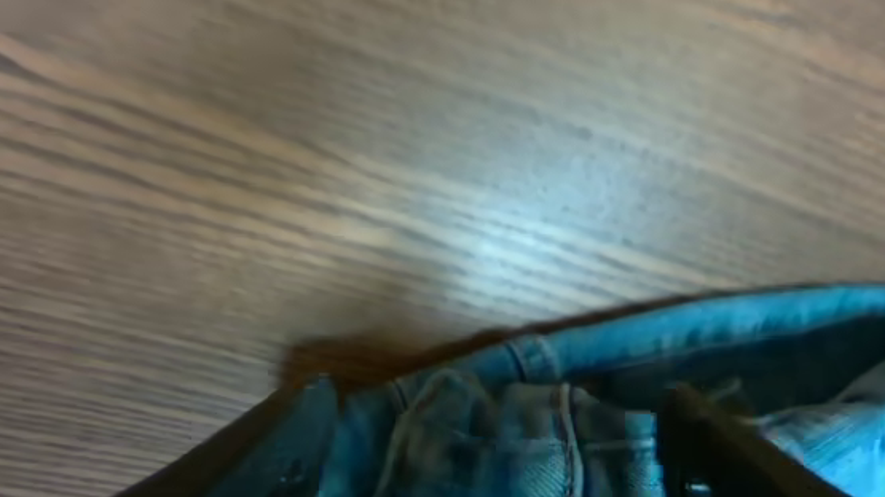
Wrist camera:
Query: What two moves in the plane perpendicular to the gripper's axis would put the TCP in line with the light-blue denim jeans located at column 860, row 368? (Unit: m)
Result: 0.167 m right, then 0.094 m down
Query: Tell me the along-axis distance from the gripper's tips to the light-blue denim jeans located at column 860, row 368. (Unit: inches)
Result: 4.4 in
